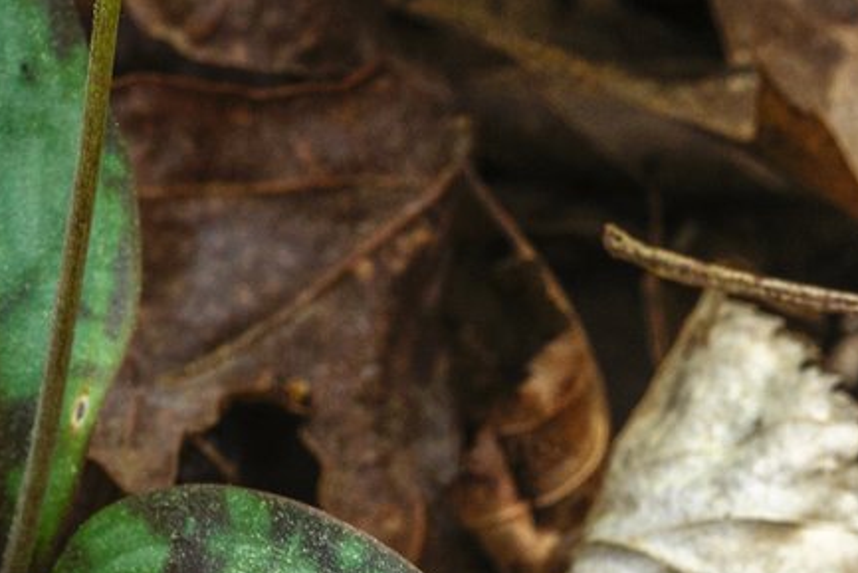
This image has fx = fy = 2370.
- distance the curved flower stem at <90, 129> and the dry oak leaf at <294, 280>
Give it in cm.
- about 7 centimetres
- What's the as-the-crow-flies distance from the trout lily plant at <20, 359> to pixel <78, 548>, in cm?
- about 2 centimetres
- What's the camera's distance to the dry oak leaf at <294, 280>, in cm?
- about 30 centimetres
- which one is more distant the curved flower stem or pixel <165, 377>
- pixel <165, 377>
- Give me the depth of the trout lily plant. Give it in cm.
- about 26 centimetres
